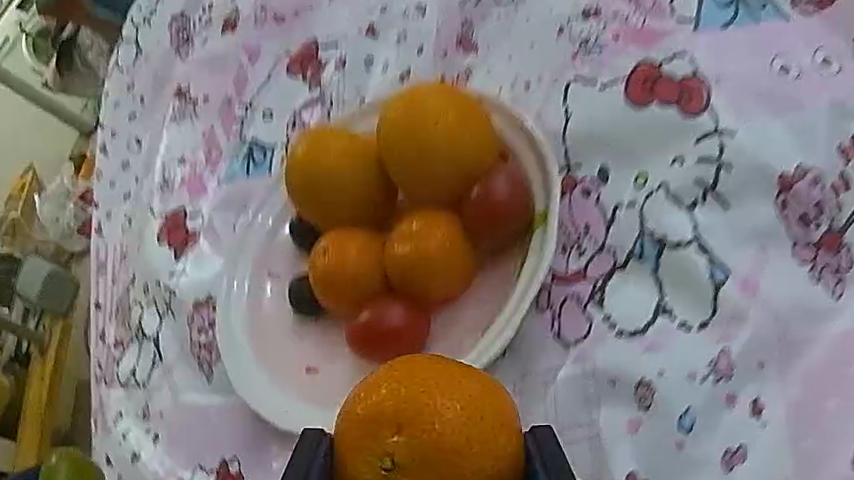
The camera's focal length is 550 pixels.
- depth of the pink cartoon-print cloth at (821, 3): 18.1 cm
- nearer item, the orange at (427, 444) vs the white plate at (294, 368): the orange
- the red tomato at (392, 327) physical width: 3.3 cm
